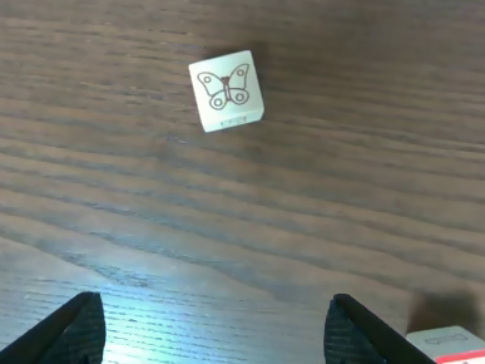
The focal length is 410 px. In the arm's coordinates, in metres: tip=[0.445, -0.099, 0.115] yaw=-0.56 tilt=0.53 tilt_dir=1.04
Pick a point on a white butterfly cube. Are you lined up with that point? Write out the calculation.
White butterfly cube: at (227, 92)
Spot straight below the gripper: (214, 249)
Offset right in the image ≈ 0.006 m
Offset up in the image ≈ 0.077 m
Image right, in the arm's axes = (cos(yaw), sin(yaw)) = (cos(-0.56), sin(-0.56)) = (0.847, -0.531)
Image up, in the arm's axes = (-sin(yaw), cos(yaw)) = (0.531, 0.847)
Move = offset right × image right + offset up × image up = 0.006 × (0.847, -0.531) + 0.077 × (0.531, 0.847) = (0.046, 0.062) m
Goal = tip + move = (0.445, -0.099) + (0.046, 0.062) = (0.491, -0.037) m
Length of the move = √(0.046² + 0.062²) = 0.077 m
Lined up (within 0.02 m)? 0.077 ≥ 0.02, so no
